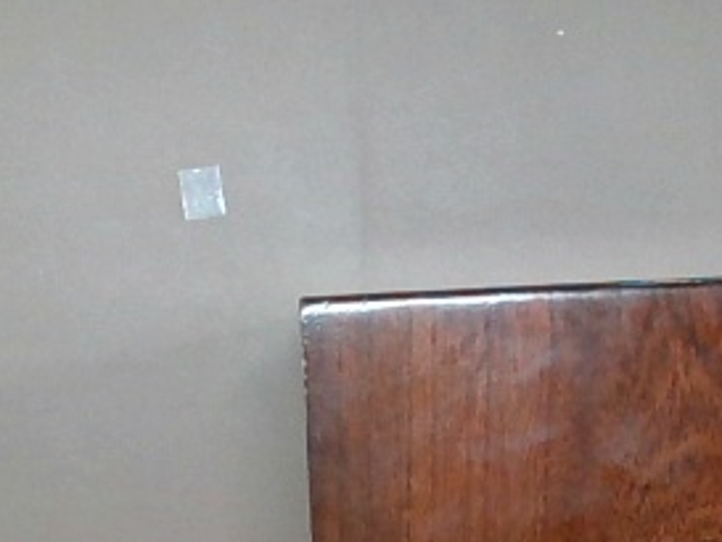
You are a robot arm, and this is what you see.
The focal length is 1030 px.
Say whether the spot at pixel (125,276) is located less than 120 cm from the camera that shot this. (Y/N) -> Y
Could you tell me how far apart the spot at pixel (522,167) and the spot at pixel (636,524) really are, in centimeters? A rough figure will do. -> About 27 cm, straight-line.
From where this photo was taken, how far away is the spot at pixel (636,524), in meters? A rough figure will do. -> Looks like 0.39 m.
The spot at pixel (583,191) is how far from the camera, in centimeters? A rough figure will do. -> It's 62 cm away.
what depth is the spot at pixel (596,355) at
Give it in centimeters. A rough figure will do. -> The depth is 40 cm.
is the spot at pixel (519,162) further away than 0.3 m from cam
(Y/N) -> Y
